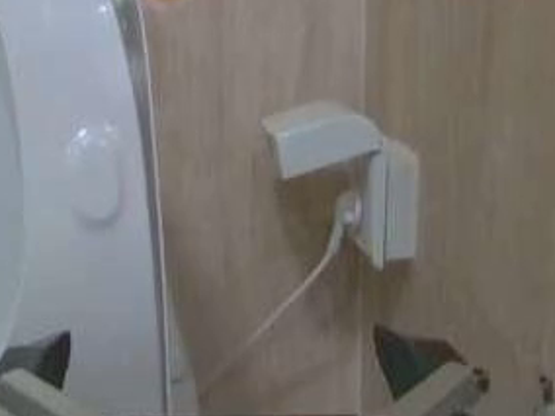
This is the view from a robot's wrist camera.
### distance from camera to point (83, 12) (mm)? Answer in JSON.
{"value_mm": 394}

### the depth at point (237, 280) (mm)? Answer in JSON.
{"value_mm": 769}

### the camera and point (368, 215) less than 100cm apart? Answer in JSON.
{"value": true}

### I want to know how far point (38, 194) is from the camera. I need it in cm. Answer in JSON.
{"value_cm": 38.2}

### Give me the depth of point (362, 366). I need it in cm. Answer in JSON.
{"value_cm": 80.2}

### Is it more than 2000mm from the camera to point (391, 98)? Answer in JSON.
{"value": false}

